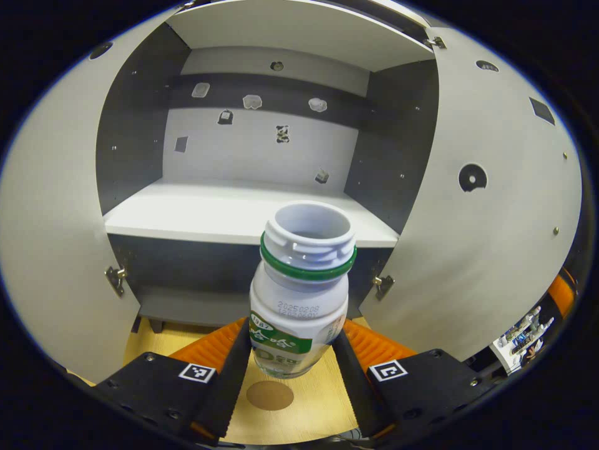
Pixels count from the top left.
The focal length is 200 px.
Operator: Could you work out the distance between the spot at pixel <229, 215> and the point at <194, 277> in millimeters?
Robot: They're about 195 mm apart.
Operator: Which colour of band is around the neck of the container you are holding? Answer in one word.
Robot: Green
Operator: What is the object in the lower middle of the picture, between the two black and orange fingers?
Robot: A white plastic bottle
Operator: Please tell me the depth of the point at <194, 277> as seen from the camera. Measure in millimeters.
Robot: Maybe 365 mm.
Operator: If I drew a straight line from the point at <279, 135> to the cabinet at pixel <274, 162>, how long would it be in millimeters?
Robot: 78 mm
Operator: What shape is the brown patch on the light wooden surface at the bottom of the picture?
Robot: The brown patch is round.
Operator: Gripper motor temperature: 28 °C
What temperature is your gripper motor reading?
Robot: My gripper motor is reading 28 °C.
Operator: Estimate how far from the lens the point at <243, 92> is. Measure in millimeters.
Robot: Maybe 359 mm.
